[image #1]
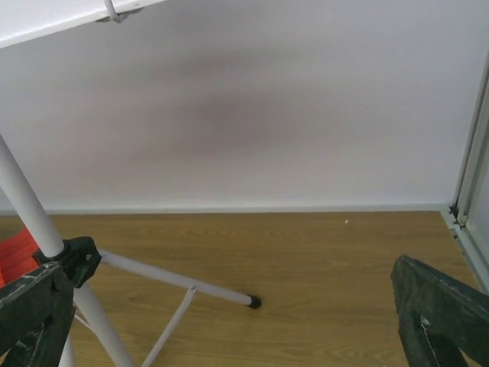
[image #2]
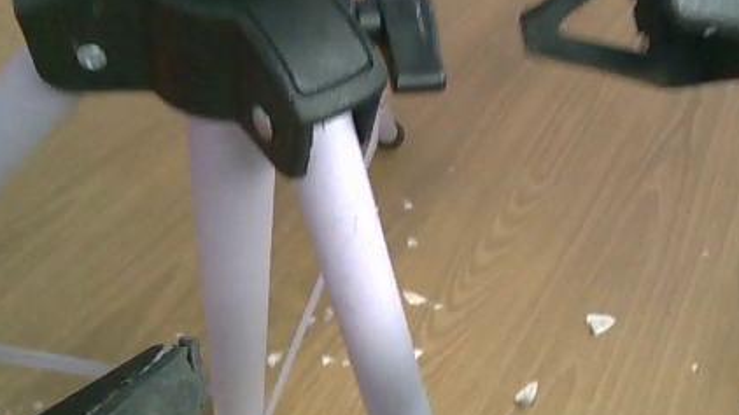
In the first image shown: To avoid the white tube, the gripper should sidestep right.
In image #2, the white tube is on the left.
